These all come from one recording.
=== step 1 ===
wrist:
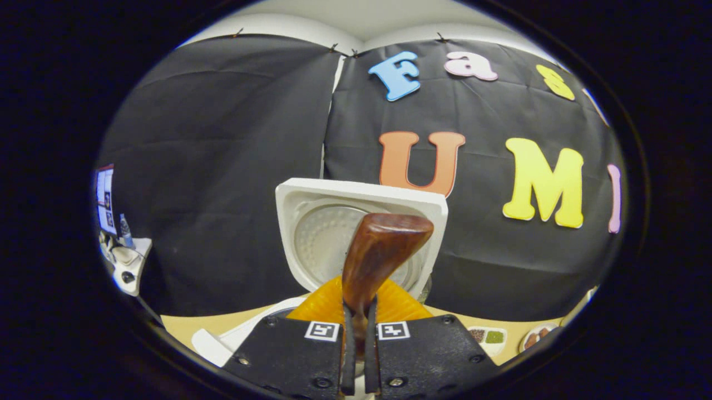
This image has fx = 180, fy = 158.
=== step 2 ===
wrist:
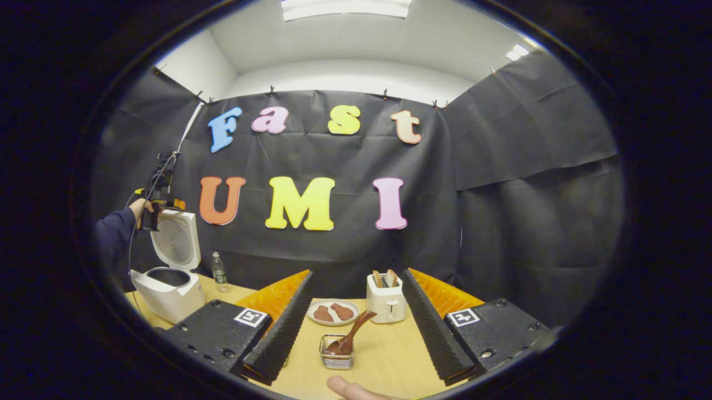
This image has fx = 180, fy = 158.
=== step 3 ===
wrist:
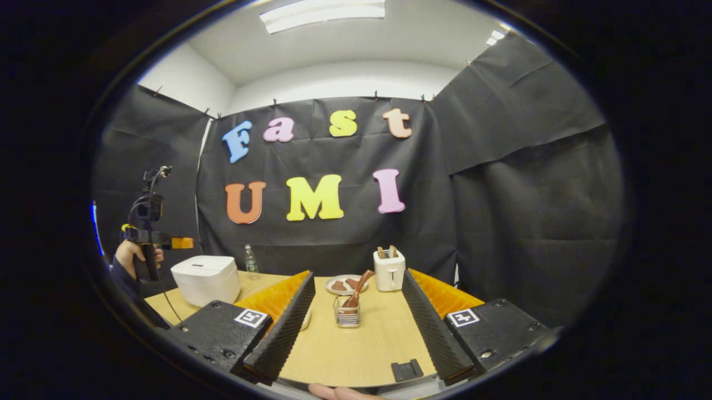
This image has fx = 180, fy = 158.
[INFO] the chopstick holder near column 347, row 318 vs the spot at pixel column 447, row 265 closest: The chopstick holder near column 347, row 318
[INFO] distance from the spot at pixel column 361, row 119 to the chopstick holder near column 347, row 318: 51.9 in
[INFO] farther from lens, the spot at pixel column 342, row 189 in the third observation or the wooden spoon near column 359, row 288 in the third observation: The spot at pixel column 342, row 189 in the third observation
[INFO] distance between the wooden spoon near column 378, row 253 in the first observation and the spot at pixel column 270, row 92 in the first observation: 33.4 in
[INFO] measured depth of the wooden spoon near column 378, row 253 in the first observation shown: 2.8 in
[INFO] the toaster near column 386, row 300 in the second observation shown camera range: 19.5 in
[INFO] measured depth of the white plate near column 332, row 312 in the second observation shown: 23.2 in
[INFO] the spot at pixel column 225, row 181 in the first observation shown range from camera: 21.6 in
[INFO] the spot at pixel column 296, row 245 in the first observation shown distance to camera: 9.9 in
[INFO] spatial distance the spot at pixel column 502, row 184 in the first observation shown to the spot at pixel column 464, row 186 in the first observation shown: 5.5 in
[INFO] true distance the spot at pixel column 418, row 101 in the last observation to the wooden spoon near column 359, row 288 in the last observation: 59.6 in
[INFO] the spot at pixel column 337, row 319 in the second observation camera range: 21.2 in
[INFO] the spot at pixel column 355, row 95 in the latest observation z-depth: 47.9 in
